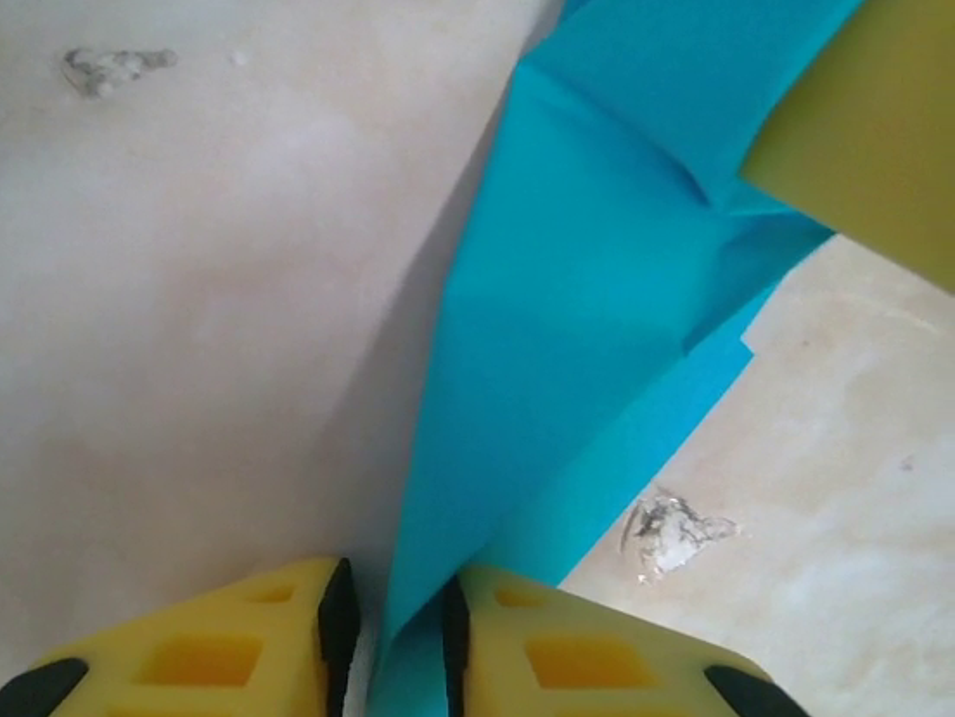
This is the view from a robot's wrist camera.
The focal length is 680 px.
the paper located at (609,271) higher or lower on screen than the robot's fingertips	higher
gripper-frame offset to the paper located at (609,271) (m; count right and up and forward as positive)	+0.027, +0.043, +0.011
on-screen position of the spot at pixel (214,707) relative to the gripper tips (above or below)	below
